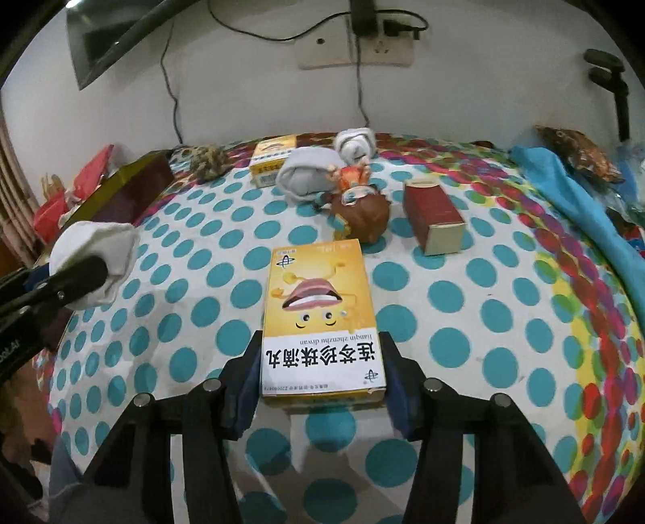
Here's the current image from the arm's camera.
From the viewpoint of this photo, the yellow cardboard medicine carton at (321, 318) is 0.109 metres away.
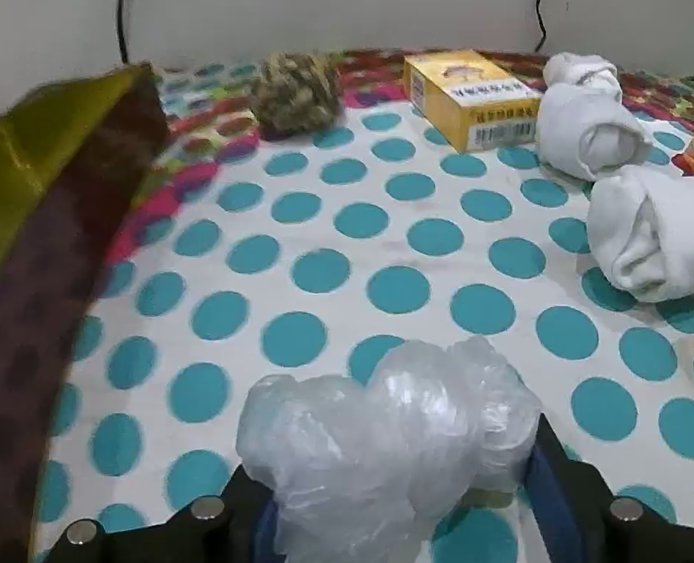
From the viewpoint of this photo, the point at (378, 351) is 0.155 metres away.
